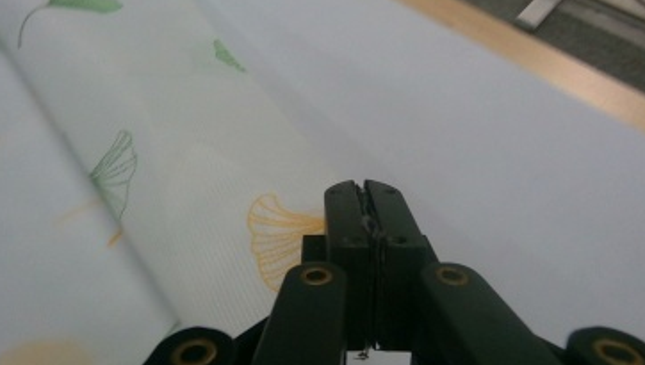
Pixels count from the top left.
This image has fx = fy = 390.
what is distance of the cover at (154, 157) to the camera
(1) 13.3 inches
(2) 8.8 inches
(2)
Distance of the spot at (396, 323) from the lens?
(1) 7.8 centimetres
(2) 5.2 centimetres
(1)
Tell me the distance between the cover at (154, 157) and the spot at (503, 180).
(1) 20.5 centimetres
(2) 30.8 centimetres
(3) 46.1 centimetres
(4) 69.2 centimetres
(1)
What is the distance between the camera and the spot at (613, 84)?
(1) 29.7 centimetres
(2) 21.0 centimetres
(1)
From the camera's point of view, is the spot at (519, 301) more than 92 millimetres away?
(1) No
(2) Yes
(2)
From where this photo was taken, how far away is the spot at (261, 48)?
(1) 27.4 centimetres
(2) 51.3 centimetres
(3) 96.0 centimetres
(1)
